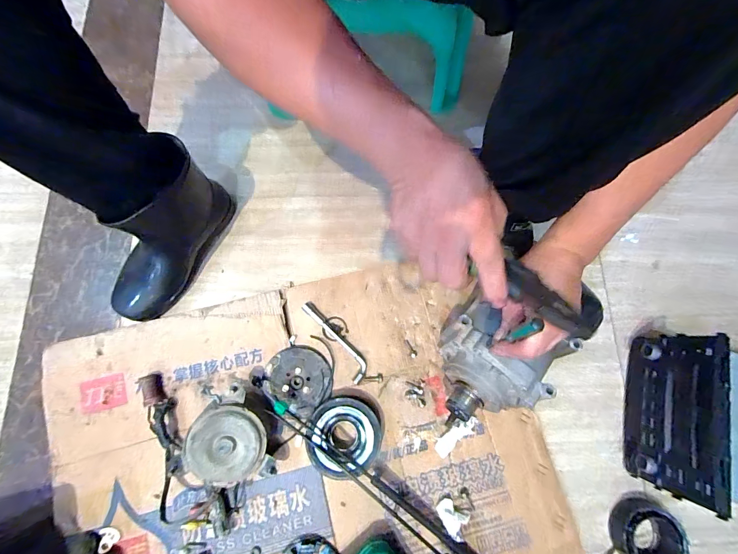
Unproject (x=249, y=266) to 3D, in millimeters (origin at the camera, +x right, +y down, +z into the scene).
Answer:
(-200, -17, 548)

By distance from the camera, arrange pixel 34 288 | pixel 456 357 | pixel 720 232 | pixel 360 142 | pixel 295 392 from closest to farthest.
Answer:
pixel 360 142, pixel 456 357, pixel 295 392, pixel 34 288, pixel 720 232

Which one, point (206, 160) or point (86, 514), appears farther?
point (206, 160)

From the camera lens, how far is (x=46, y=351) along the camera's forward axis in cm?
47.9

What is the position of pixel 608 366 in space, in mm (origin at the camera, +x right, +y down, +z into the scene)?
(391, 146, 532)

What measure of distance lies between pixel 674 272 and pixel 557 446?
368 millimetres

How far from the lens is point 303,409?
483mm

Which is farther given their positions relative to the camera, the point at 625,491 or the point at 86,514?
the point at 625,491

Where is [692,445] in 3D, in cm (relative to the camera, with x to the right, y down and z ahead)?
(41.3, 21.6, 41.7)

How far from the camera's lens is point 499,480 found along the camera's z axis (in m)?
0.479

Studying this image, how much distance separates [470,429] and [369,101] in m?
0.455

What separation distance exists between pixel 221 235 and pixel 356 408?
14.27 inches

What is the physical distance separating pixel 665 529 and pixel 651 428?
0.152 metres

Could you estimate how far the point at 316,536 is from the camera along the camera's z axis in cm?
45.4

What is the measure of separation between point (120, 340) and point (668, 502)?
87.0 centimetres

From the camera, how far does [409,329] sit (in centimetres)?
52.6

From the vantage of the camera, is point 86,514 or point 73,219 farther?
point 73,219

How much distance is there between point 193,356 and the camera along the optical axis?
498mm

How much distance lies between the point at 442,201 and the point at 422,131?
0.055 metres

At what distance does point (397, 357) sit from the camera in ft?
1.687

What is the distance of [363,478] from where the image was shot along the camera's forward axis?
438 mm

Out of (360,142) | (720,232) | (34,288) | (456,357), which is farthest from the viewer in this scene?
(720,232)

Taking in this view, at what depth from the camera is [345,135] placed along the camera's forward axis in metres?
0.269
